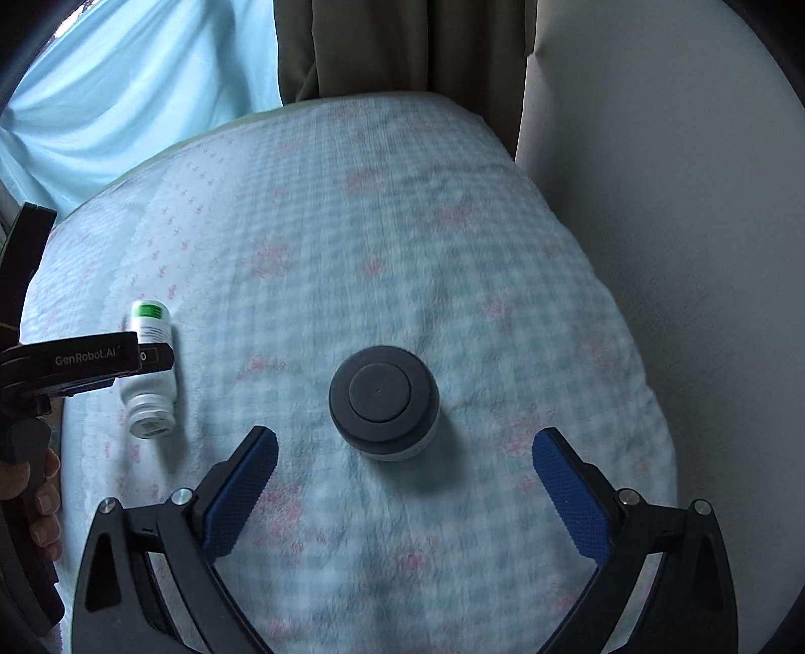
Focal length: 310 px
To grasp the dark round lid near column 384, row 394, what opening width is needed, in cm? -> 5.0 centimeters
